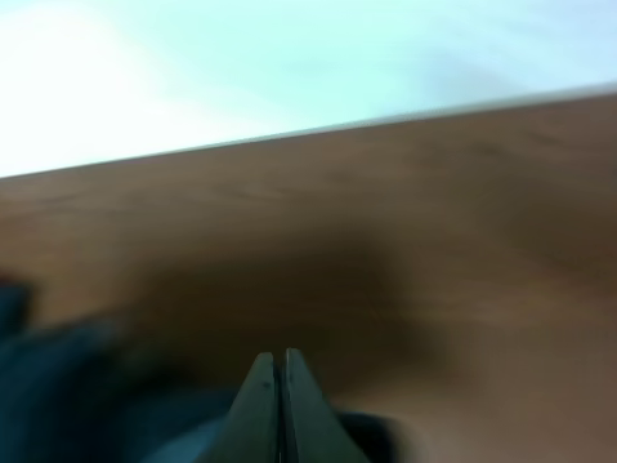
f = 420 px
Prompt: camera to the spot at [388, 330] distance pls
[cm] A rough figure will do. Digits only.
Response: 55

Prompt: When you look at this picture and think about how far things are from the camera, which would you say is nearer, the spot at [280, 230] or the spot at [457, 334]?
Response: spot at [457, 334]

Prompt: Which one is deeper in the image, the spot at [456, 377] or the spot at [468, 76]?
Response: spot at [468, 76]

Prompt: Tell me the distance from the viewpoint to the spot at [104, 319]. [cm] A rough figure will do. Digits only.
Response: 67

